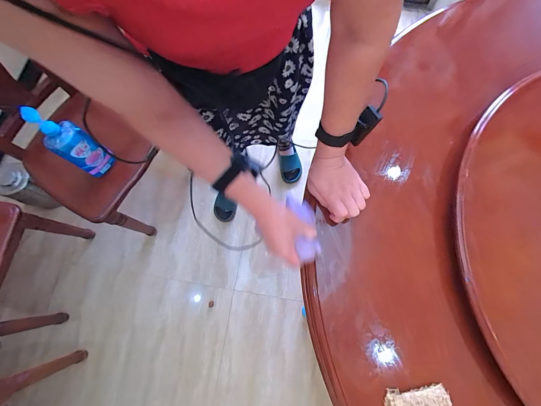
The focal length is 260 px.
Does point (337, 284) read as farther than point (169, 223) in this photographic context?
No

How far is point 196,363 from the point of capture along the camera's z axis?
1109 mm

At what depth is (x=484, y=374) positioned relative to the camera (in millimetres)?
443

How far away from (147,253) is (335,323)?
105.9cm

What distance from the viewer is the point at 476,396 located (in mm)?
425

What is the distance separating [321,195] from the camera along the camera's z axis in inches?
18.91

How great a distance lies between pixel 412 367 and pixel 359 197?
0.294 meters

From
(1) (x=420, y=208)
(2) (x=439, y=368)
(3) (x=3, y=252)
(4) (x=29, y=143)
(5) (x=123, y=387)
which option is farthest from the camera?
(5) (x=123, y=387)

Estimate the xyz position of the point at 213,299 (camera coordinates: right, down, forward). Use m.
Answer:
(-0.259, 0.437, 1.191)

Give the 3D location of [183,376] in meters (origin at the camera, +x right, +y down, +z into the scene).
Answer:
(-0.362, 0.723, 1.099)

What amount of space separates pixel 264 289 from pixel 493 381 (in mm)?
881

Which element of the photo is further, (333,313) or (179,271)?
(179,271)

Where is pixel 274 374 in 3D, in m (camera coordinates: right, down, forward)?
(0.019, 0.721, 1.104)

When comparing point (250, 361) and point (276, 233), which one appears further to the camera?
point (250, 361)

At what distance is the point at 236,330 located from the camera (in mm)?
1163

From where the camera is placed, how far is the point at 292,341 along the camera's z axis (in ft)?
3.735

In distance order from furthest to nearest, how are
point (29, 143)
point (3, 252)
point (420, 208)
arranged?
point (29, 143) → point (3, 252) → point (420, 208)

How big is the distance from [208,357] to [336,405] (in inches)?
31.94

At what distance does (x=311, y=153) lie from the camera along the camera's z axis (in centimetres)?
140.9

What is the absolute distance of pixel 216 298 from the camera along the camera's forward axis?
1.194 metres

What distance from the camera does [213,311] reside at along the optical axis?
1.184m

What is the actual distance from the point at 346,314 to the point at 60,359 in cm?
116.7

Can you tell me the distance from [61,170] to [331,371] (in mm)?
1105
